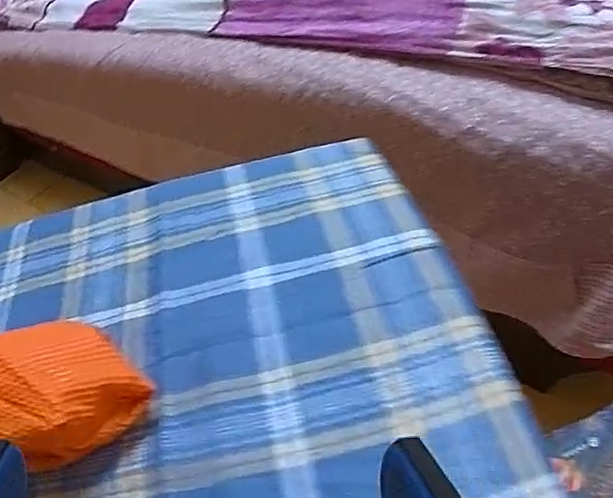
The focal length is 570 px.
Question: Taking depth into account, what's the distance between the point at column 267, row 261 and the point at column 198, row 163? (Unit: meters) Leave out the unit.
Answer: 0.733

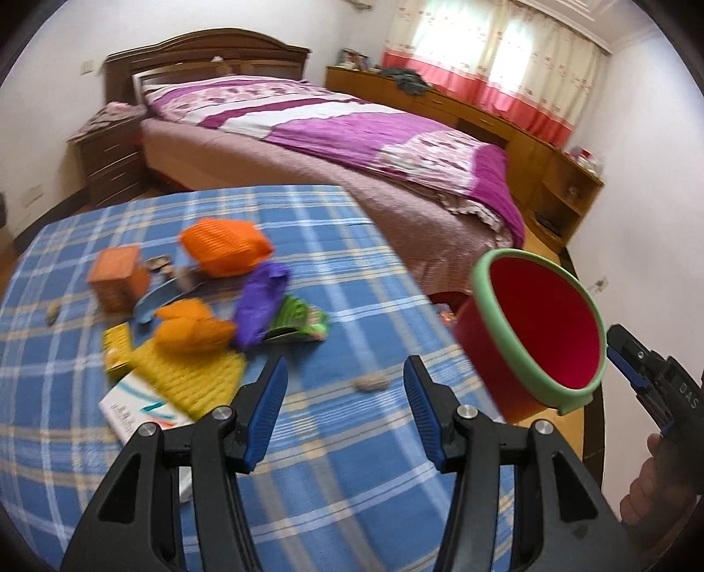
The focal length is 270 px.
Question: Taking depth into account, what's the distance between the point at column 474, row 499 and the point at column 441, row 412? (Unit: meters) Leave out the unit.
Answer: 0.036

